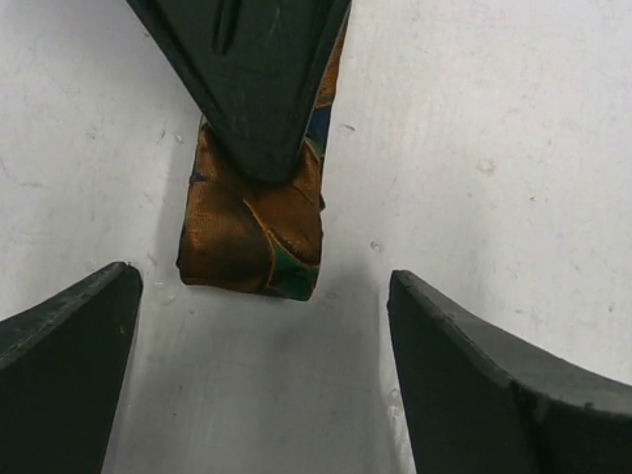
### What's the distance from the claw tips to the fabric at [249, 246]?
Approximately 1.7 cm.

